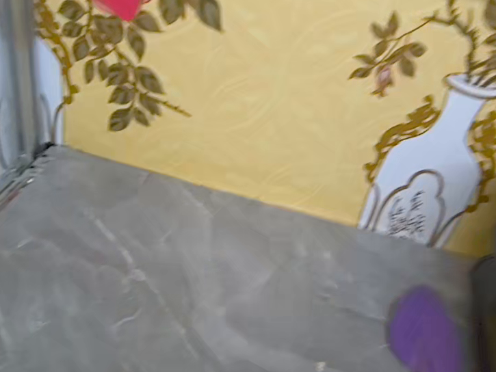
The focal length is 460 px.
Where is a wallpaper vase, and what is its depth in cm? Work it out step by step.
Pixel: (419, 210)
Endpoints: (396, 145), (480, 179)
Apparent size = √((480 − 396)² + (179 − 145)²) = 91 px
Actual size ≈ 11.6 cm
Distance from the camera = focal length × actual size / apparent size = 460 × 11.6 / 91 = 58.6 cm
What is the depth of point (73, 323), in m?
0.415
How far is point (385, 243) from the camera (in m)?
0.599
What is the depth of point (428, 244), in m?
0.639
